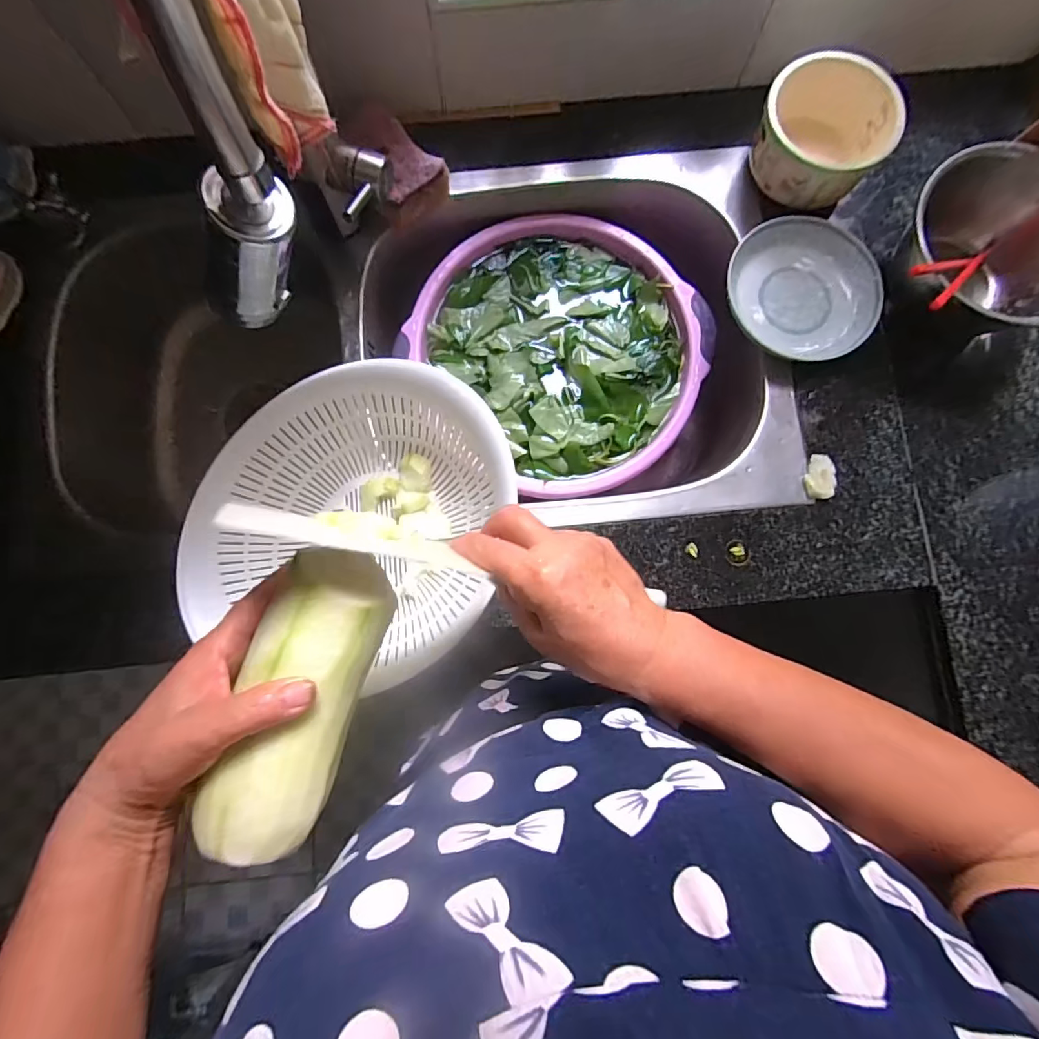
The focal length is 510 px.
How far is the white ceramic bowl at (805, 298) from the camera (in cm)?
52.1
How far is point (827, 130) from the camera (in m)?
0.486
